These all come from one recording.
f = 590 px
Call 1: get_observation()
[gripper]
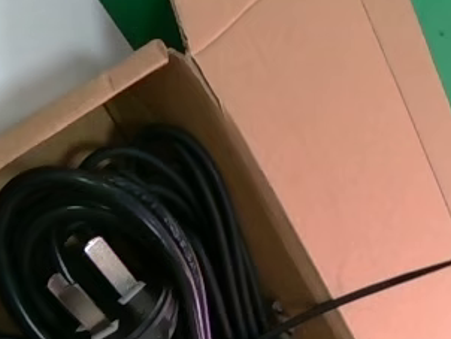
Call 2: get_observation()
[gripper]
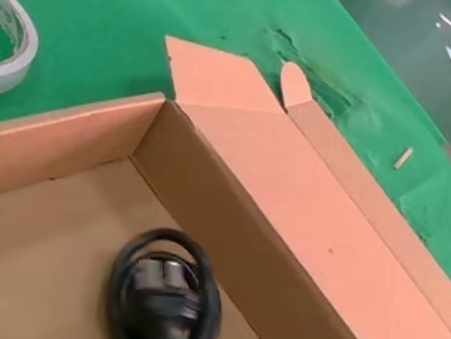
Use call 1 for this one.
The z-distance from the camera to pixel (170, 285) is 0.173 m.
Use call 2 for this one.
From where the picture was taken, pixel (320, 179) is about 0.439 m away.
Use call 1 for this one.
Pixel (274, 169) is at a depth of 0.215 m.
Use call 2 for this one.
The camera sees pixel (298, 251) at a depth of 0.321 m.
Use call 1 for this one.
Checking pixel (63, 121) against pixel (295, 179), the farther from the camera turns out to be pixel (295, 179).
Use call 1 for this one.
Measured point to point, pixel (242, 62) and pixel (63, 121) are 0.078 m apart.
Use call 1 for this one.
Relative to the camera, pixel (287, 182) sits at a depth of 0.219 m.
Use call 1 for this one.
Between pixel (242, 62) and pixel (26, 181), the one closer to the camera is pixel (26, 181).
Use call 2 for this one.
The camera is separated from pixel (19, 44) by 0.363 m.
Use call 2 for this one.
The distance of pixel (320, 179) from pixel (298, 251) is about 0.127 m.
